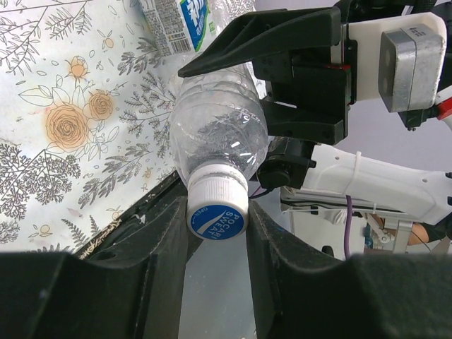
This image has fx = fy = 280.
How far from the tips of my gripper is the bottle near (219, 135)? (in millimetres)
39 mm.
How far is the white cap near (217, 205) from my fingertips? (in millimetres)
28 mm.
